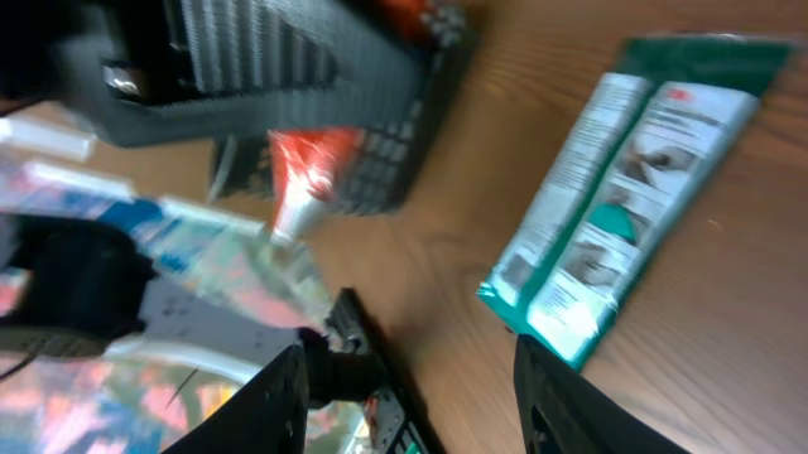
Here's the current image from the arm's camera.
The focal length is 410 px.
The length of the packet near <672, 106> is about 12 in.
